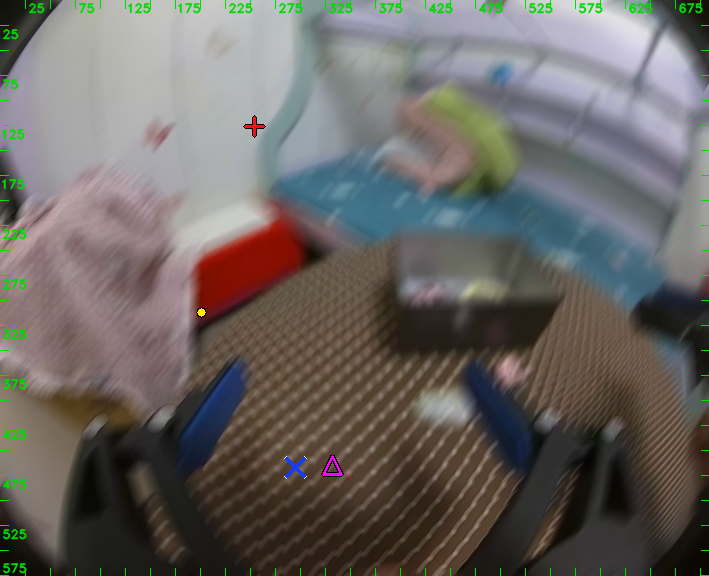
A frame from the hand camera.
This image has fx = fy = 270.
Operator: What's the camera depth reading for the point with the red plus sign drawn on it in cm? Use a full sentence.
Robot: As far as I can tell, the point with the red plus sign drawn on it is 112.6 cm from the camera.
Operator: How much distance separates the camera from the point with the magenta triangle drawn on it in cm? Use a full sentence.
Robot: The depth at the point with the magenta triangle drawn on it is 15.4 cm.
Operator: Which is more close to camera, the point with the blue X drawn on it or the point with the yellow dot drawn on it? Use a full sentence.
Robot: Of the two, the point with the blue X drawn on it and the point with the yellow dot drawn on it, the one nearest the camera is the point with the blue X drawn on it.
